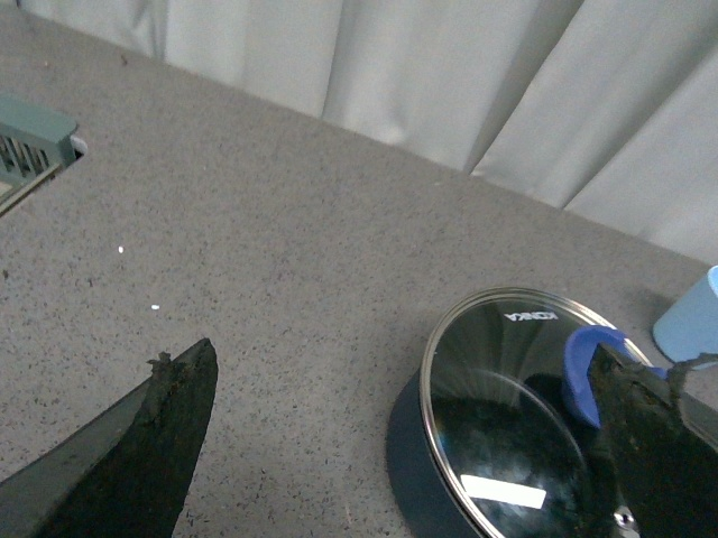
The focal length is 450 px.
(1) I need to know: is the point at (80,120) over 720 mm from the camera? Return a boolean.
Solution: False
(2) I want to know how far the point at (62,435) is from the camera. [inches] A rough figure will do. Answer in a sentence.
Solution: From the viewpoint of this photo, the point at (62,435) is 10 in away.
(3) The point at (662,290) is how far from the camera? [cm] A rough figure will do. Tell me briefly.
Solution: The depth of the point at (662,290) is 50 cm.
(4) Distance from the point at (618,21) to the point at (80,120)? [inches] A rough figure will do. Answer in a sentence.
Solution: In the real scene, the point at (80,120) and the point at (618,21) are separated by 20 in, point to point.
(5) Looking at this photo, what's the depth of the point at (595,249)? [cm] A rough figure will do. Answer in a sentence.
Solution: Along the camera's viewing axis, the point at (595,249) is 52 cm out.
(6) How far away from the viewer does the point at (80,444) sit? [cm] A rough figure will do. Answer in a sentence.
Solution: Looking through the camera, the point at (80,444) is about 7 cm away.
